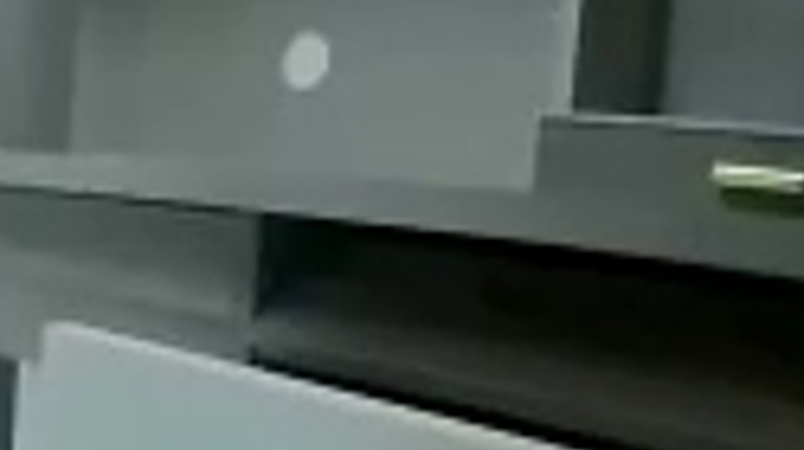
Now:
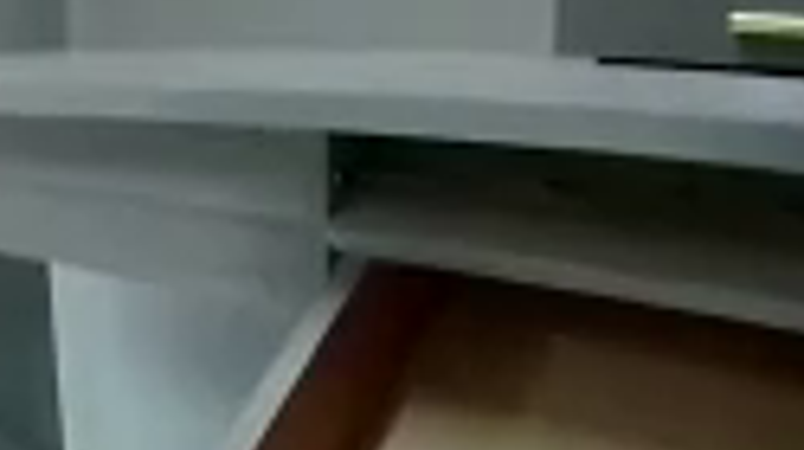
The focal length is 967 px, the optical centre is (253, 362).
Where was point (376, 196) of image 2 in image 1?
[310, 301]
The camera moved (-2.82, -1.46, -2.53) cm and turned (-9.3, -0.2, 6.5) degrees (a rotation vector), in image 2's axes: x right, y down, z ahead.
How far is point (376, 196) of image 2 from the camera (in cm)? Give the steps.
Same point in image 1: (310, 301)
Lens distortion: small
With the camera's turn undone = (310, 301) rotated by (9.3, 0.2, -6.5) degrees = (298, 134)
Shift in x = 298 − 376 = -78 px
Pixels from centre = 298 − 253 = 45 px
Depth = (focal length × move right − pixels from centre × move ahead) / shift = (967 × (-2.82) − 45 × (-2.53)) / (-78) = (-2726.94 − (-113.85)) / (-78) = -2613.09 / (-78) = 33.5 cm
